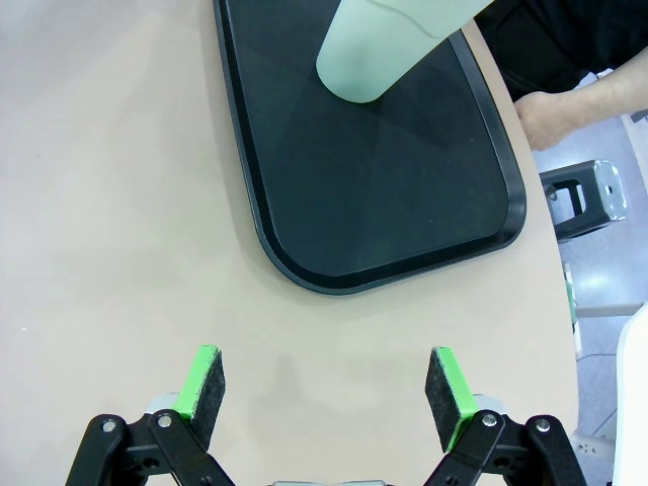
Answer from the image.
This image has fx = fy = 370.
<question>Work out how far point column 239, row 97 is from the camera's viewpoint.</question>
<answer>26.3 cm from the camera.</answer>
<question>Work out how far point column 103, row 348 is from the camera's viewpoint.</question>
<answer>21.4 cm from the camera.</answer>
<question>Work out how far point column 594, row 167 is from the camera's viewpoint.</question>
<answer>112.6 cm from the camera.</answer>
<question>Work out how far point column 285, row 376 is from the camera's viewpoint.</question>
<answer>25.1 cm from the camera.</answer>
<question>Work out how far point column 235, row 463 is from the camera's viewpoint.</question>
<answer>22.9 cm from the camera.</answer>
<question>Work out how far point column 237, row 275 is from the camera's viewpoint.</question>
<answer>25.1 cm from the camera.</answer>
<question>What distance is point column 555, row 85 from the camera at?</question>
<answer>That's 45.3 cm.</answer>
